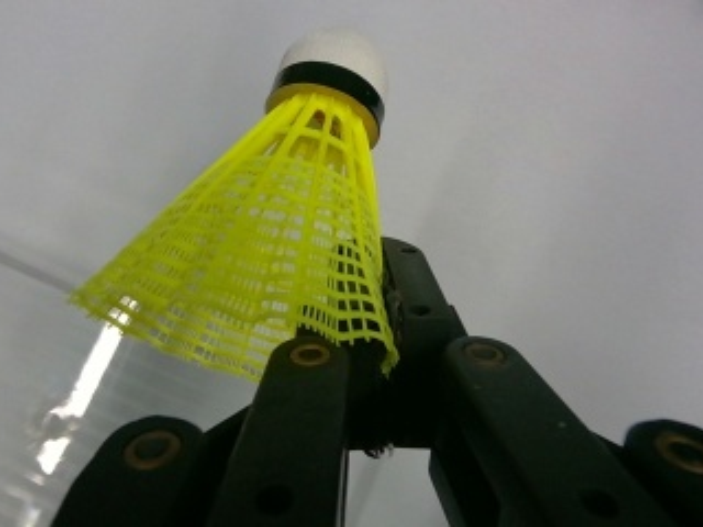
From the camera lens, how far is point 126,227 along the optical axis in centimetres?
24.3

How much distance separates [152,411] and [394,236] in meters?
0.154

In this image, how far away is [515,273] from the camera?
0.256 metres

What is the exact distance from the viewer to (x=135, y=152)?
24.6 cm

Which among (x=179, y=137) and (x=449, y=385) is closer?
(x=449, y=385)

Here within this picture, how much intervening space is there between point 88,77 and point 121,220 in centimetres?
8.0

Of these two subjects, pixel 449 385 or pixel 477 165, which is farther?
pixel 477 165

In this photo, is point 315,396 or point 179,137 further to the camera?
point 179,137

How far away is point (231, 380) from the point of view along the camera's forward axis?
0.792ft

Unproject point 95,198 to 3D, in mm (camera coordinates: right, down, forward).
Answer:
(-135, -34, 243)

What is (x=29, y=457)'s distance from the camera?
0.232 metres

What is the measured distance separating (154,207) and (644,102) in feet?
0.889

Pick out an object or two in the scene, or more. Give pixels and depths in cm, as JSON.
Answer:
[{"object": "shuttlecock", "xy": [280, 264], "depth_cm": 8.8}]

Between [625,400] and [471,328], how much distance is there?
0.088m

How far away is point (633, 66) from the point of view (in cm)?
27.0

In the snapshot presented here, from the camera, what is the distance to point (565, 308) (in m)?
0.257

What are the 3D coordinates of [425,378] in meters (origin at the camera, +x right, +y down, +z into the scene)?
(0.013, 0.020, 0.084)

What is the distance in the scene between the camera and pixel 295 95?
0.375 feet
